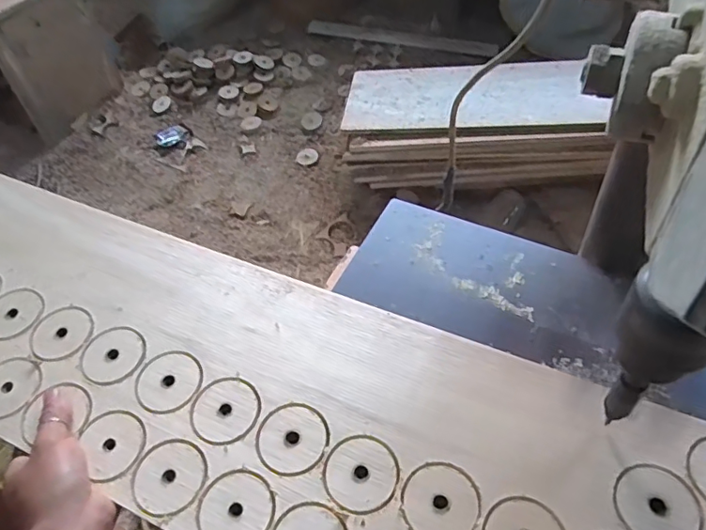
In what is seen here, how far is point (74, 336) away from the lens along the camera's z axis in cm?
47.9

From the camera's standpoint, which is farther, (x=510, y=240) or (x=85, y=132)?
(x=85, y=132)

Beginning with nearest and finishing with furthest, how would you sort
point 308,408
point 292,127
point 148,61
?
point 308,408 → point 292,127 → point 148,61

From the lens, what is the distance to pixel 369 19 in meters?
1.678

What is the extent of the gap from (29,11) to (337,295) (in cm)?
116.2

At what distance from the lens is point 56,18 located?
1254 millimetres

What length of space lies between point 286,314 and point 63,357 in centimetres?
19.9

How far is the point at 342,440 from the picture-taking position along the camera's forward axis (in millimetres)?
405

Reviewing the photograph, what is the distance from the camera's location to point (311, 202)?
47.79 inches

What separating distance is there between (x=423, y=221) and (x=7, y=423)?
41.7 cm

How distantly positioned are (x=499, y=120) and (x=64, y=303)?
2.946ft

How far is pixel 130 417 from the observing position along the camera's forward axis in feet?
1.405

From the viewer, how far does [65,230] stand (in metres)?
0.541

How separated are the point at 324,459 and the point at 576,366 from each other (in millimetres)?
223

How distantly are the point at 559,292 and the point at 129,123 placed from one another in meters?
1.280

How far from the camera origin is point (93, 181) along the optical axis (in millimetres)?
1303

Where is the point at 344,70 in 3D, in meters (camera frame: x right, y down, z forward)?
(-0.026, -0.564, 1.547)

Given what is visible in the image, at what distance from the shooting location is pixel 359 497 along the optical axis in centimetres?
37.8

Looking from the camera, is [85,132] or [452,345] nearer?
[452,345]

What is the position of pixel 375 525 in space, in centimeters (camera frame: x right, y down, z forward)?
(1.5, 18.0, 36.6)

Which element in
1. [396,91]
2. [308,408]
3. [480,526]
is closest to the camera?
[480,526]

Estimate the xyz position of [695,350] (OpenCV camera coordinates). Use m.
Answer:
(0.179, 0.045, 0.279)
